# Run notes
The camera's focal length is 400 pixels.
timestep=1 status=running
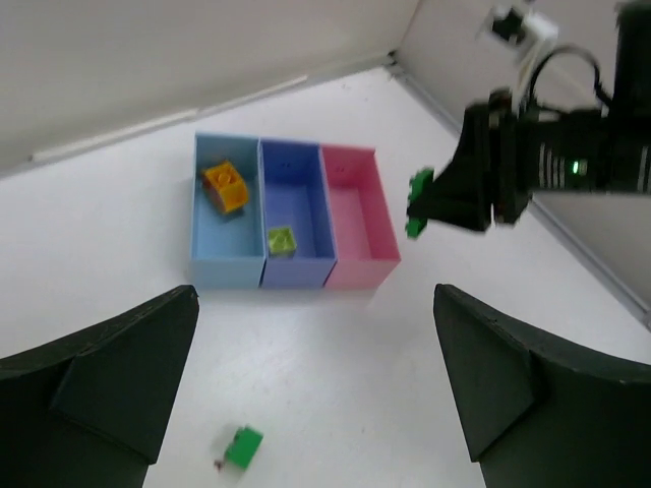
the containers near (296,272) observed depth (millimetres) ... 433
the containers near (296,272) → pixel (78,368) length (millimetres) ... 353
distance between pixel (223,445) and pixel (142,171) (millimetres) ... 341
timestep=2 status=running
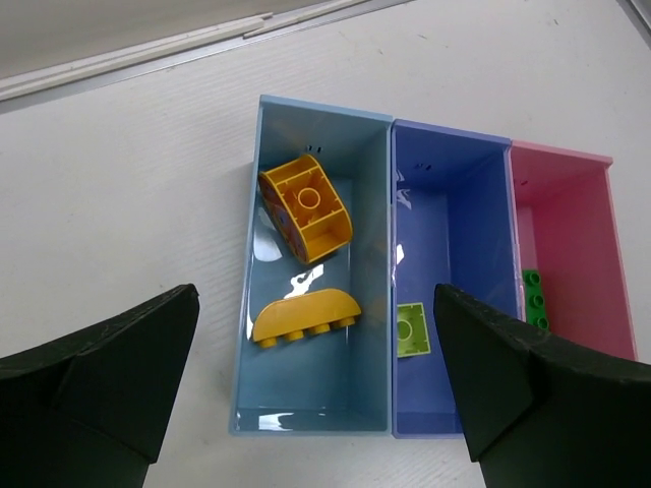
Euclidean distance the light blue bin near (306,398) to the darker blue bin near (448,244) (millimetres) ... 146
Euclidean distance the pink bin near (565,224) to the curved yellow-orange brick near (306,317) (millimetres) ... 198
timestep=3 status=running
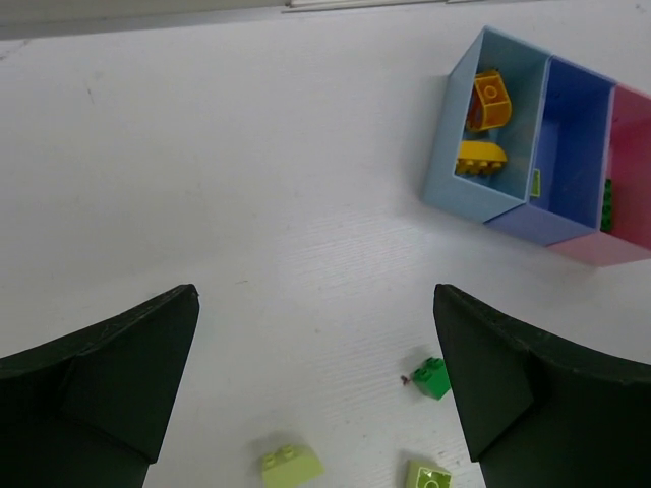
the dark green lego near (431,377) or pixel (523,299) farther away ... pixel (523,299)
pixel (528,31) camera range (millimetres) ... 492
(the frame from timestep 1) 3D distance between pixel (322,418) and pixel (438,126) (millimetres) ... 527
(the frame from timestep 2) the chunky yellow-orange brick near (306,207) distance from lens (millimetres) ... 229
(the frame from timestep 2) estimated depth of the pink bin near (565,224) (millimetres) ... 281
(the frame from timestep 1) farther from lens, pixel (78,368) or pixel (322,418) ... pixel (322,418)
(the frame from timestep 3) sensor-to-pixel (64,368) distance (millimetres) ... 77
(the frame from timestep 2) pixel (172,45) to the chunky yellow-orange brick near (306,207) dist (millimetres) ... 175
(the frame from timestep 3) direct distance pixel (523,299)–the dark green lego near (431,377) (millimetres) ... 143
